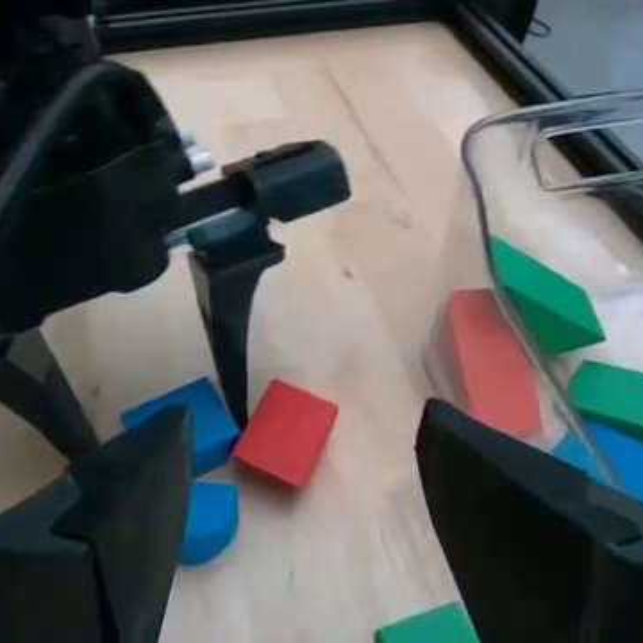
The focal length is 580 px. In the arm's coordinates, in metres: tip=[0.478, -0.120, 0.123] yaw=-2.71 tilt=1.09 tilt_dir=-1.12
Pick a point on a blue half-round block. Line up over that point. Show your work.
Blue half-round block: at (211, 515)
Going straight down, the gripper lands at: (299, 613)
Error right in the picture ≈ -0.030 m
Error up in the picture ≈ 0.024 m
Picture right, in the arm's axes = (cos(yaw), sin(yaw)) = (cos(-2.71), sin(-2.71)) = (-0.908, -0.418)
Picture up, in the arm's axes = (-sin(yaw), cos(yaw)) = (0.418, -0.908)
Move = error right * picture right + error up * picture up = -0.030 * (-0.908, -0.418) + 0.024 * (0.418, -0.908) = (0.037, -0.009) m
Goal = tip + move = (0.478, -0.120) + (0.037, -0.009) = (0.515, -0.129) m
Distance to move = sqrt(0.037^2 + (-0.009)^2) = 0.038 m
Already lined up (within 0.02 m)? 0.038 >= 0.02, so no
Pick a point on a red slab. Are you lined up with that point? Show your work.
Red slab: at (283, 438)
Going straight down, the gripper lands at: (299, 613)
Error right in the picture ≈ -0.005 m
Error up in the picture ≈ 0.056 m
Picture right, in the arm's axes = (cos(yaw), sin(yaw)) = (cos(-2.71), sin(-2.71)) = (-0.908, -0.418)
Picture up, in the arm's axes = (-sin(yaw), cos(yaw)) = (0.418, -0.908)
Move = error right * picture right + error up * picture up = -0.005 * (-0.908, -0.418) + 0.056 * (0.418, -0.908) = (0.028, -0.049) m
Goal = tip + move = (0.478, -0.120) + (0.028, -0.049) = (0.506, -0.169) m
Distance to move = sqrt(0.028^2 + (-0.049)^2) = 0.056 m
Lined up (within 0.02 m)? 0.056 >= 0.02, so no
